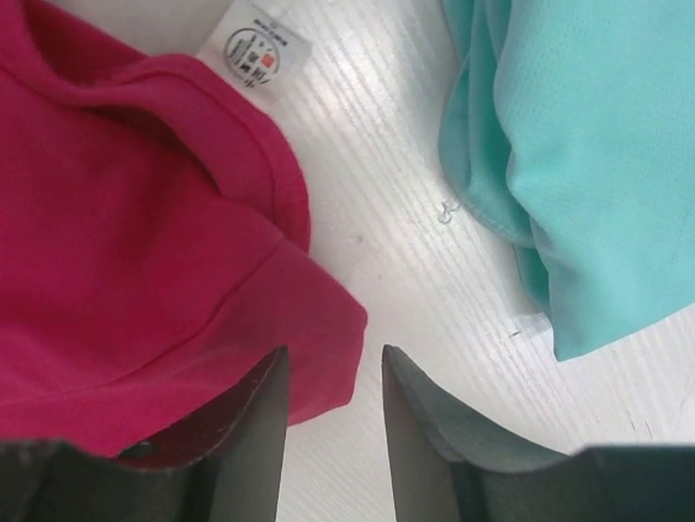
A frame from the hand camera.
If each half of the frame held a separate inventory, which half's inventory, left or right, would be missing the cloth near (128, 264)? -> right
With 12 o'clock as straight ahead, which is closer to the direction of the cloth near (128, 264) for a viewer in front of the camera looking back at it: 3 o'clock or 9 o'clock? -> 3 o'clock
